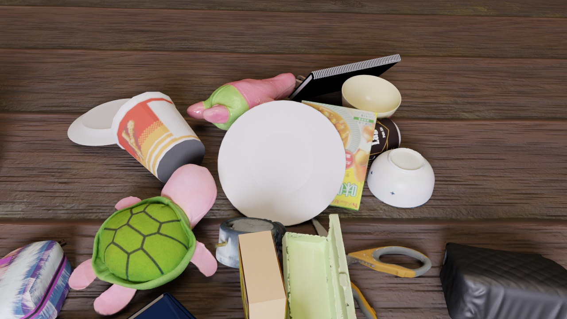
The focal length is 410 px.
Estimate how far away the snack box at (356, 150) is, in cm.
68.5
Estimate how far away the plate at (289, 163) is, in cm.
66.7
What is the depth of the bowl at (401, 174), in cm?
69.8
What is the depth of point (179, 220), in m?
0.526
